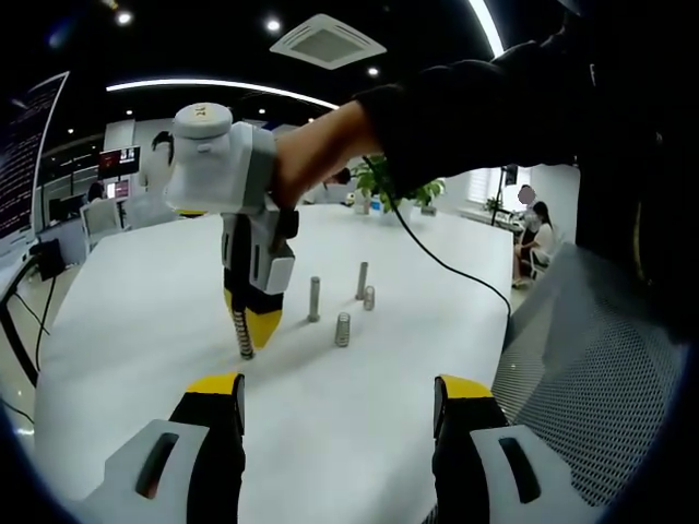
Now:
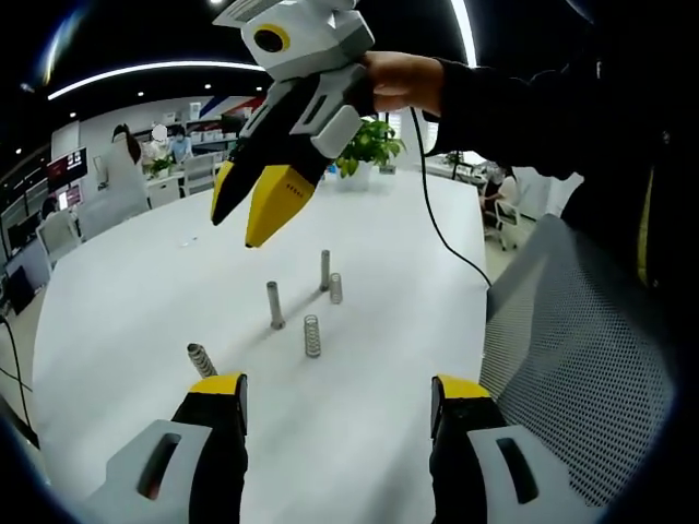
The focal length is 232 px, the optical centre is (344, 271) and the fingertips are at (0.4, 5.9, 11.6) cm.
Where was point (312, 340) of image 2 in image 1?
[343, 333]
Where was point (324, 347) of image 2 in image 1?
[352, 342]
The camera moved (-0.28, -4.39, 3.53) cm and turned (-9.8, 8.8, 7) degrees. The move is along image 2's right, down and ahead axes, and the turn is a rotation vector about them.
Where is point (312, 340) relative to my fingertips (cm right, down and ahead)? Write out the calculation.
Match in image 1: (343, 333)
Lens distortion: small
Without the rotation = (343, 333) rotated by (9.8, -8.8, -7) degrees = (313, 294)
Parallax in y = 294 - 340 = -46 px
Pixels from centre = 294 - 271 = 23 px
Depth = (focal length × move down - pixels from centre × move ahead) / parallax = (232 × (-4.39) - 23 × 3.53) / (-46) = (-1018.48 - 81.19) / (-46) = -1099.67 / (-46) = 23.9 cm
Right of the camera ≈ -3.4 cm
Down from the camera ≈ 7.4 cm
Offset = (right, down, depth) - fingertips = (-3.4, 7.4, 23.9) - (0.4, 5.9, 11.6) = (-3.8, 1.5, 12.3) cm
Between the fingers? no
